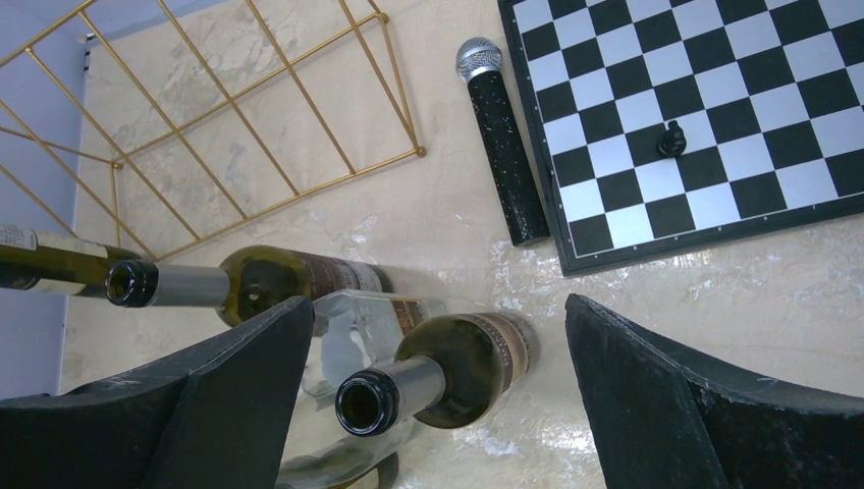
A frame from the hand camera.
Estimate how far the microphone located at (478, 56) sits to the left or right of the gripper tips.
That's 4.2 cm to the right.
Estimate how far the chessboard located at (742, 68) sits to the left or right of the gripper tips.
That's 27.5 cm to the right.
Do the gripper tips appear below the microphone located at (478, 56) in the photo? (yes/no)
Yes.
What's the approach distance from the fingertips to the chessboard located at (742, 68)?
30.7 cm ahead.
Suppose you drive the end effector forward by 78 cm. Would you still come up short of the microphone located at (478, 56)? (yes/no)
no
